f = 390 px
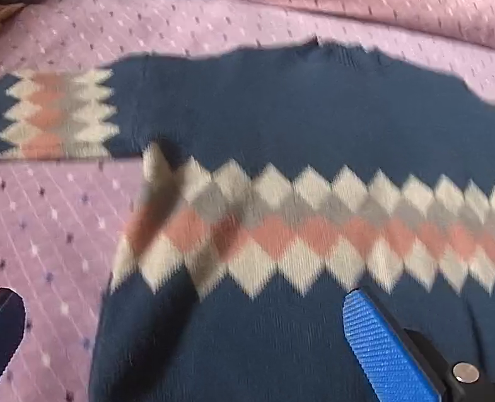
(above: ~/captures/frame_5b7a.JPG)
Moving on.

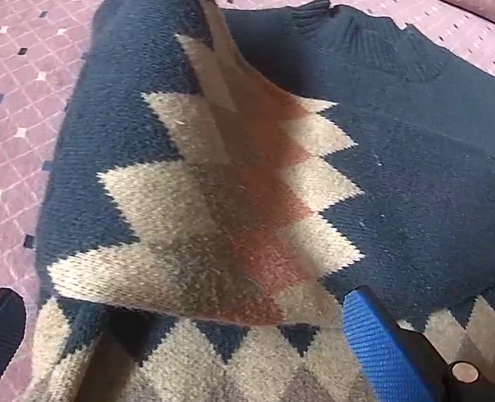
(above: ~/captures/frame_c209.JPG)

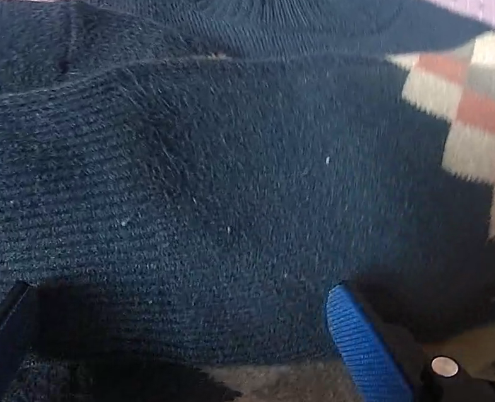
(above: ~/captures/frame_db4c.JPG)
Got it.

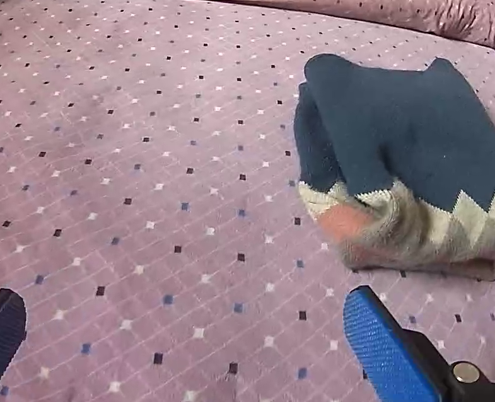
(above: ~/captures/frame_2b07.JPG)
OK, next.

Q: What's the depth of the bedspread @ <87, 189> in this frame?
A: 13.8 inches
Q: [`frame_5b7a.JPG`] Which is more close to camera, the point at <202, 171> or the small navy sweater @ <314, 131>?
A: the point at <202, 171>
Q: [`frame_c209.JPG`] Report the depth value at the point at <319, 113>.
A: 10.6 inches
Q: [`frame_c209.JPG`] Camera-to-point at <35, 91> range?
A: 9.1 inches
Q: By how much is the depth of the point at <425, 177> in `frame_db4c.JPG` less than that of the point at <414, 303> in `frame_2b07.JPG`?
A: 6.2 inches
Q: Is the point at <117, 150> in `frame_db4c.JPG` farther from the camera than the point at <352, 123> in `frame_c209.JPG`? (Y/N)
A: N
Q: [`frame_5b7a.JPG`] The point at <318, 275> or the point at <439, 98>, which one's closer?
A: the point at <318, 275>
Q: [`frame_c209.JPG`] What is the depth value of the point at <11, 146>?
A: 8.2 inches
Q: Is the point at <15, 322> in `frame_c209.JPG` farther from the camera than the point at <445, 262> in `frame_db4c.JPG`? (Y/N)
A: N
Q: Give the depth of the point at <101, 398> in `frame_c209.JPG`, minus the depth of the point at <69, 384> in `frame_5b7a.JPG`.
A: -4.1 inches
